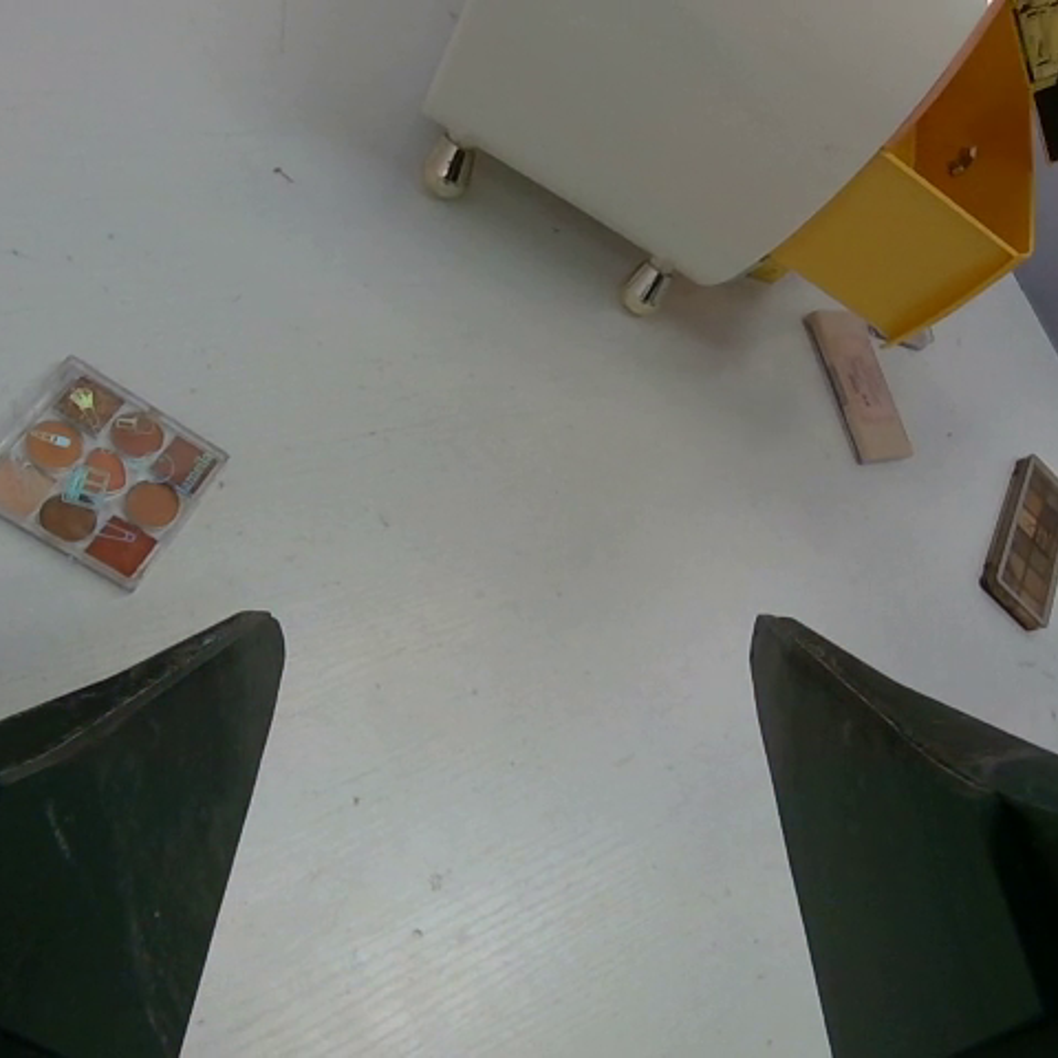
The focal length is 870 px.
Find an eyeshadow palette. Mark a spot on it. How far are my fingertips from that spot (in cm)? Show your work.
Where the fingertips would meet: at (512, 635), depth ~ 14.9 cm
Eyeshadow palette: at (102, 474), depth ~ 32.8 cm
Ahead = object depth - fingertip depth = 32.8 - 14.9 = 17.9 cm
Right of the fingertips ~ -16.3 cm
Down from the fingertips ~ -4.1 cm
Straight-line distance = sqrt(ahead**2 + right**2 + down**2) = sqrt(17.9**2 + (-16.3)**2 + (-4.1)**2) = 24.6 cm
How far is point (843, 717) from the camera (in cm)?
10.4
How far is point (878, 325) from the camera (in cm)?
42.6
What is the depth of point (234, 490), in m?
0.35
